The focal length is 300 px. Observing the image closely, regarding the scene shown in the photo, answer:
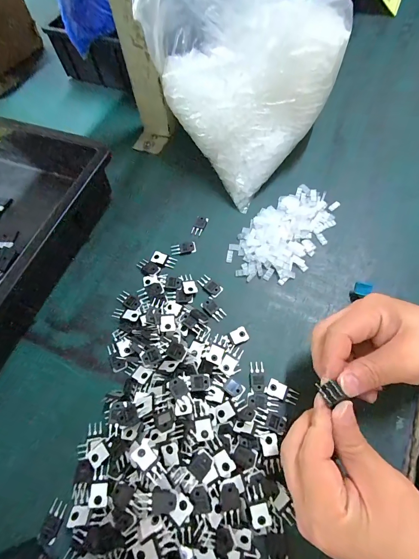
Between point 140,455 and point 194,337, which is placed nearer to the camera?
point 140,455

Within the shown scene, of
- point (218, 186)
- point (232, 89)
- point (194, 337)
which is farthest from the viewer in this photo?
point (218, 186)

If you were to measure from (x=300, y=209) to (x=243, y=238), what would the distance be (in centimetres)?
8.4

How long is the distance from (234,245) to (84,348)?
215mm

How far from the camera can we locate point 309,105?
1.251 ft

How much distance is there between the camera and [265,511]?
24.7cm

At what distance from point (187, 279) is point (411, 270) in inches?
10.52

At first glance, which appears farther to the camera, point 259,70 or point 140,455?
point 259,70

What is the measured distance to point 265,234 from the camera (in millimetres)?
374

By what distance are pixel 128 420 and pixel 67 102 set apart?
0.596 metres

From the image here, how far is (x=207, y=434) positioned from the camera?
10.57 inches

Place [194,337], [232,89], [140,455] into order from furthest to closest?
[232,89], [194,337], [140,455]

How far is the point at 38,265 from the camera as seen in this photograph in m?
0.378

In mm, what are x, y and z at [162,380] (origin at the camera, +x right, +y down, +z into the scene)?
(-45, 98, 293)

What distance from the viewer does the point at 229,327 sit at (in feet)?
1.101

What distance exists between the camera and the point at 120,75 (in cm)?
53.9

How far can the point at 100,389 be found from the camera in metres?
0.317

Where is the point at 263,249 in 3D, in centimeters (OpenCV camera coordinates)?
(6.6, -3.6, 36.9)

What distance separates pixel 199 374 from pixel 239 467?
0.285 ft

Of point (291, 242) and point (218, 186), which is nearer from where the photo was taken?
point (291, 242)

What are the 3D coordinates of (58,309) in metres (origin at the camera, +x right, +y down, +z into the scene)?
(-0.179, 0.035, 0.358)

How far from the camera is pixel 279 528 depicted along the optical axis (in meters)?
0.254

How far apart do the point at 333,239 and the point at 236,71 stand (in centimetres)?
23.8
